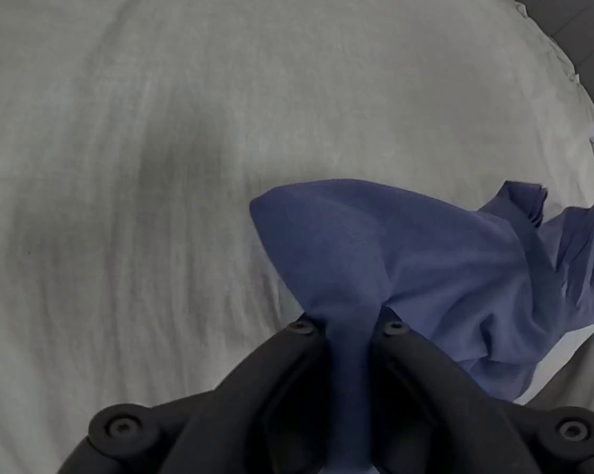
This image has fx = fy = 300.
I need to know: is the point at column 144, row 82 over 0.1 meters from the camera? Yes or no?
Yes.
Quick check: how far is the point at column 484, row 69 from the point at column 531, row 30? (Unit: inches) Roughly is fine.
Straight line: 25 inches.
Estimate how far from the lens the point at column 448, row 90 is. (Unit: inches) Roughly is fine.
10 inches from the camera.
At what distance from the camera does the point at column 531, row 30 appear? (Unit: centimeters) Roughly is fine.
It's 56 centimeters away.
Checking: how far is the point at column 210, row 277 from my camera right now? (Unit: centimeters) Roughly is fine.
The depth is 14 centimeters.
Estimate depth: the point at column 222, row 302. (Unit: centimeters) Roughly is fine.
Depth: 14 centimeters.
